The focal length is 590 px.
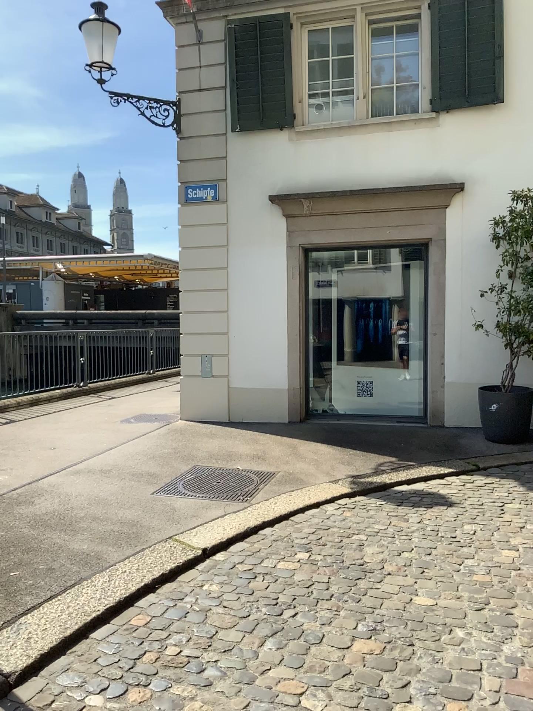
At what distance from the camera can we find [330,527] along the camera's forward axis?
158 inches

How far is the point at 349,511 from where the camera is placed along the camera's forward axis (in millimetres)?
4312

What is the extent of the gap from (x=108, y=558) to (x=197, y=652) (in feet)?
3.46

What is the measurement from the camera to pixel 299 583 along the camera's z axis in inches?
126

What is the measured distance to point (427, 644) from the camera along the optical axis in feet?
8.38

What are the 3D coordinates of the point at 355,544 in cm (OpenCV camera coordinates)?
(55, 119, 369)

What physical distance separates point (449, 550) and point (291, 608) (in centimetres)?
112

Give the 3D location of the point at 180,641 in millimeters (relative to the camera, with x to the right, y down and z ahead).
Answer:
(-394, 1302, 2680)

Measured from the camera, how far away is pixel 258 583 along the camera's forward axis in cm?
322

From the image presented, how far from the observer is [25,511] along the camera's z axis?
4070mm

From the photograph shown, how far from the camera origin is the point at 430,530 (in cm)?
383

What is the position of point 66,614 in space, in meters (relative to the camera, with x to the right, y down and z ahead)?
(-0.99, 1.28, 2.91)

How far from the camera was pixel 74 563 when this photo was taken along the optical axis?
3361 millimetres

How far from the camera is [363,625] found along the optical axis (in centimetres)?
274
